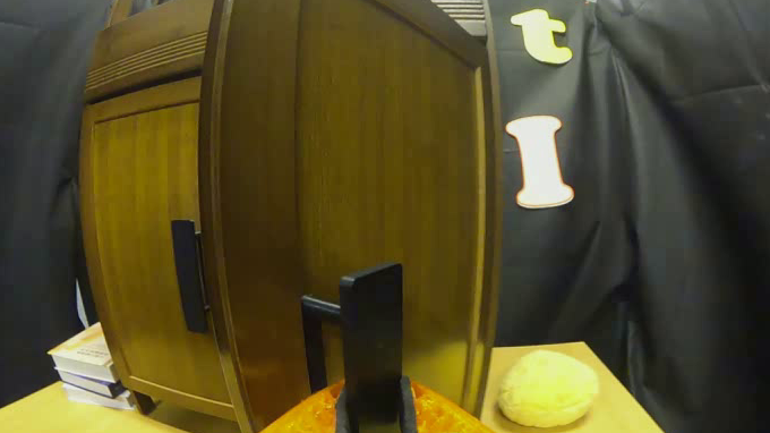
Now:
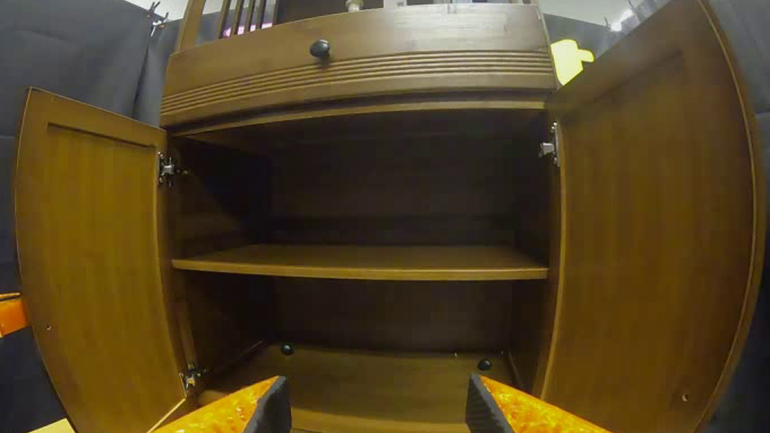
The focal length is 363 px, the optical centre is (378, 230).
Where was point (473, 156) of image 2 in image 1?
hidden
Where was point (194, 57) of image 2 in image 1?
[119, 30]
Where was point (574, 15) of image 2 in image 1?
out of view
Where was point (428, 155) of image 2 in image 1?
hidden
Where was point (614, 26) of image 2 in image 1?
out of view
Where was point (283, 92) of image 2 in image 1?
[195, 57]
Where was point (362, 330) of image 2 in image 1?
hidden
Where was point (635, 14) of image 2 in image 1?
out of view
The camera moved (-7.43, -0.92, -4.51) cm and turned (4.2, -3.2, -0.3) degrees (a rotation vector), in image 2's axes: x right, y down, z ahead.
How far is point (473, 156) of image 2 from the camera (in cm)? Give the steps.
Match in image 1: hidden, so can't triangulate
Depth ~ 69.0 cm
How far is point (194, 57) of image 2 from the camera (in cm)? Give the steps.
Match in image 1: (119, 30)
Lens distortion: too large to triangulate
Depth ~ 43.4 cm
